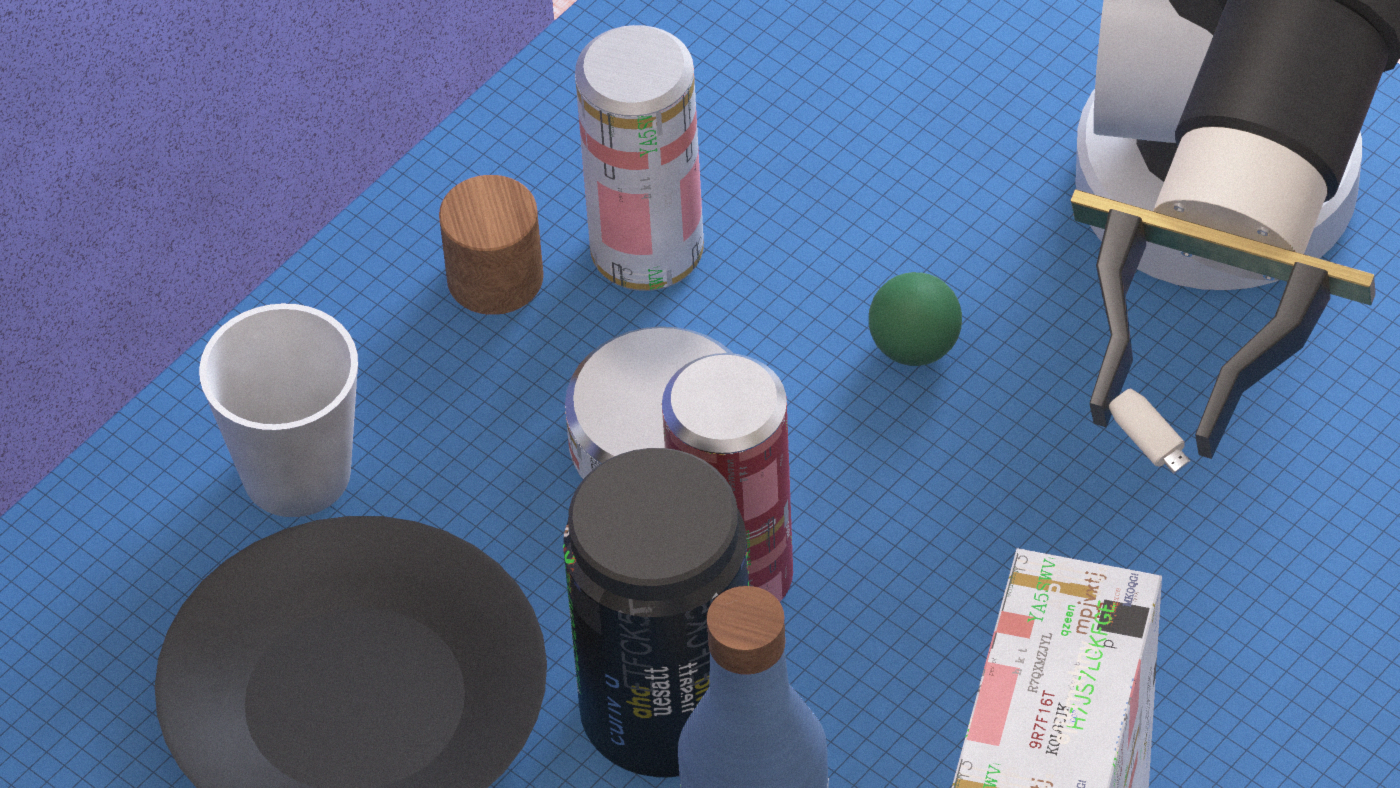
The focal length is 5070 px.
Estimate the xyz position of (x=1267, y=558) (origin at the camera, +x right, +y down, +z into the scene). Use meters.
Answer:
(0.252, 0.073, 2.250)

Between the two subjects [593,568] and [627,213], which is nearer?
[593,568]

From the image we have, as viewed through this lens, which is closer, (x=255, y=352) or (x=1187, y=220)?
(x=1187, y=220)

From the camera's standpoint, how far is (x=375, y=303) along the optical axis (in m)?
2.355

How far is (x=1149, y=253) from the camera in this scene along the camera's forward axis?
91.79 inches

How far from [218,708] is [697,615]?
9.59 inches

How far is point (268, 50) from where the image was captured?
8.994 ft

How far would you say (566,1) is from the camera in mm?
3626

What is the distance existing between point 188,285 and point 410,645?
0.614 m

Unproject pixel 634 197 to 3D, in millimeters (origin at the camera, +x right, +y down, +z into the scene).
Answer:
(-30, -89, 2294)

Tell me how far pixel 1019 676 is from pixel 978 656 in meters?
0.267

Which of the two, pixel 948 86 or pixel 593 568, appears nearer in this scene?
pixel 593 568

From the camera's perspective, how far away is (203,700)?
221.0 centimetres

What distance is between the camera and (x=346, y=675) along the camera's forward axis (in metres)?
2.225

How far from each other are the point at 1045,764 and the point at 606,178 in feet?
1.522

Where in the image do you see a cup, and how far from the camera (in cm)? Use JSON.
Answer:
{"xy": [285, 404], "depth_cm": 229.5}

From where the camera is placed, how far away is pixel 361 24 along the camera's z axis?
2804 millimetres

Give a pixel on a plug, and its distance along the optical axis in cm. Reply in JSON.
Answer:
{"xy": [1149, 430], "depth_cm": 193.7}

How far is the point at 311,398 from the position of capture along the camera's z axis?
2.291 meters
